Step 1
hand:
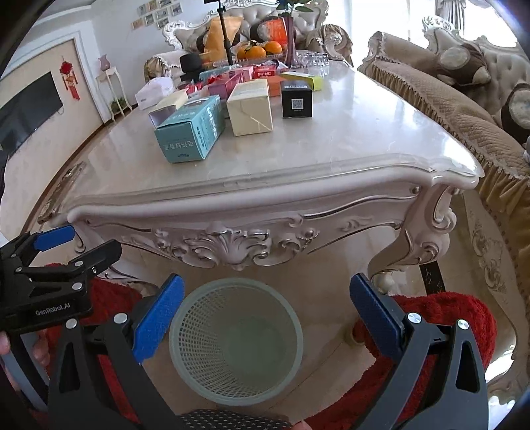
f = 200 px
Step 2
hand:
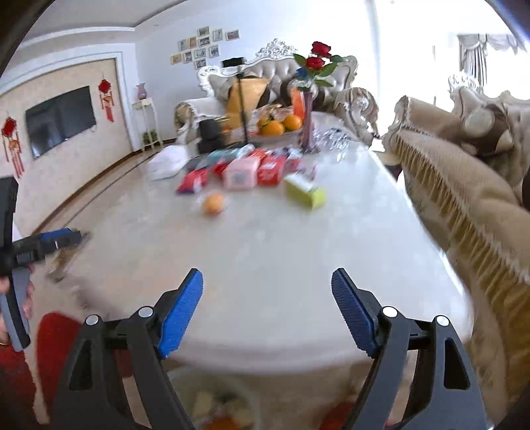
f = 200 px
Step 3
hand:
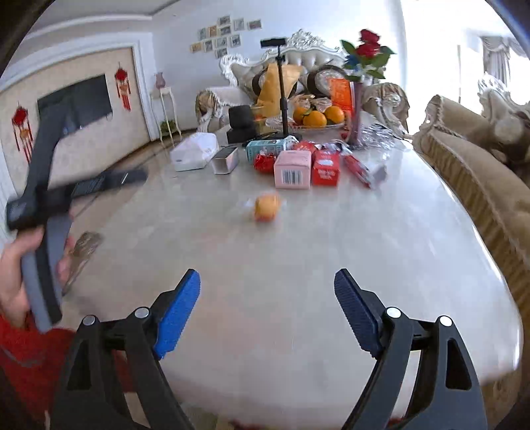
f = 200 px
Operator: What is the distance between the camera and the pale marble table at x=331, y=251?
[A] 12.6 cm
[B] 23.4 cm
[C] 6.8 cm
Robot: [B]
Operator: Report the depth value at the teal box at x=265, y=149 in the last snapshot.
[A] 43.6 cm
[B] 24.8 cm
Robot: [A]
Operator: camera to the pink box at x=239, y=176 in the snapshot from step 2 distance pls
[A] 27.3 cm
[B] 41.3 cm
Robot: [B]
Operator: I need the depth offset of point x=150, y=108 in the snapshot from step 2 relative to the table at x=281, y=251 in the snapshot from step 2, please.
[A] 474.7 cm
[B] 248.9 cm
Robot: [B]
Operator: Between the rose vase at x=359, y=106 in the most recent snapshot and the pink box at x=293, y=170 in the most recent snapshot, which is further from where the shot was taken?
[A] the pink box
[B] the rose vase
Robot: [B]
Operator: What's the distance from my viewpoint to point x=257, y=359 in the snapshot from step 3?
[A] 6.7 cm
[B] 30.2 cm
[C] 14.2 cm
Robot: [C]
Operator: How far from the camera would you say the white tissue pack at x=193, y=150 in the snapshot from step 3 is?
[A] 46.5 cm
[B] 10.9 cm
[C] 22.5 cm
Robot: [A]
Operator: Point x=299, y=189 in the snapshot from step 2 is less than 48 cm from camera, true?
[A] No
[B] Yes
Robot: [B]
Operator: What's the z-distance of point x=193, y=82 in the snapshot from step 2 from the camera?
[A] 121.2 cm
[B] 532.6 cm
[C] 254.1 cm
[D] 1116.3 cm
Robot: [C]
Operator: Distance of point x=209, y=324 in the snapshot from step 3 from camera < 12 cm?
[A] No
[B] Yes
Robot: [A]
